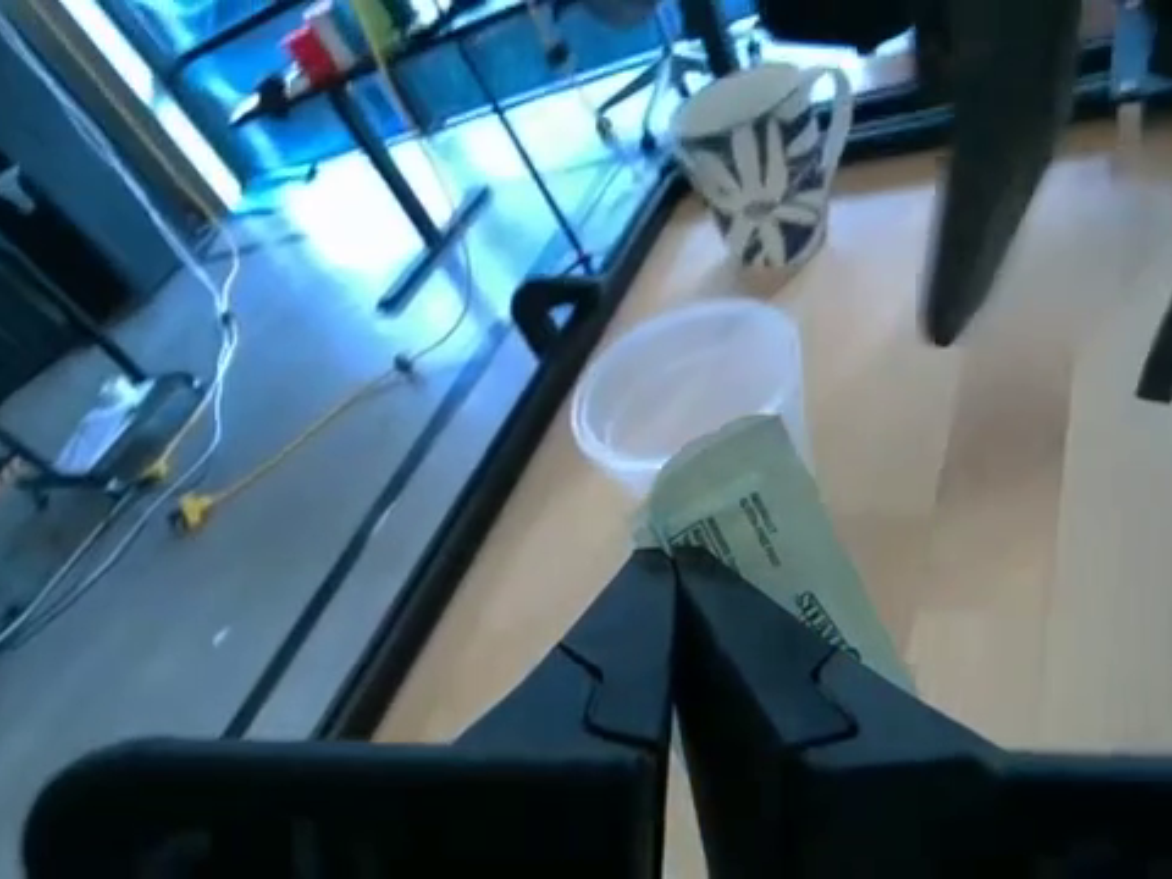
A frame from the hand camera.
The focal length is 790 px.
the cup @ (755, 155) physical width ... 3.7 inches
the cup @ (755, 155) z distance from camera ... 18.2 inches
